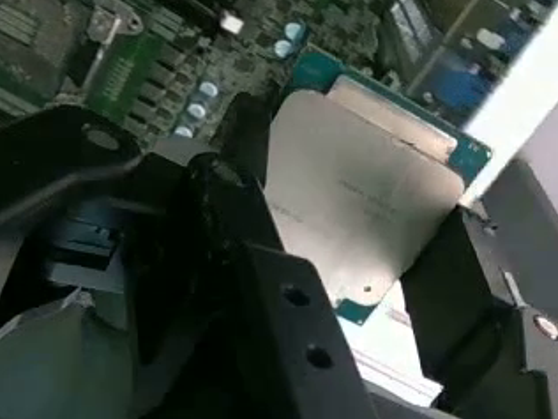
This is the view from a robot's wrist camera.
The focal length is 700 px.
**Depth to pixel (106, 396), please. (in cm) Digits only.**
30.5

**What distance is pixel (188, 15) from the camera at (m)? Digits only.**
0.326

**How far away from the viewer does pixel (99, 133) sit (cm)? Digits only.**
10.7

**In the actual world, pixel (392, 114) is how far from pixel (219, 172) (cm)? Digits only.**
4.4

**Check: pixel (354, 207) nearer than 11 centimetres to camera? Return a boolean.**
False

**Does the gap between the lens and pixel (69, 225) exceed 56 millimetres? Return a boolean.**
True

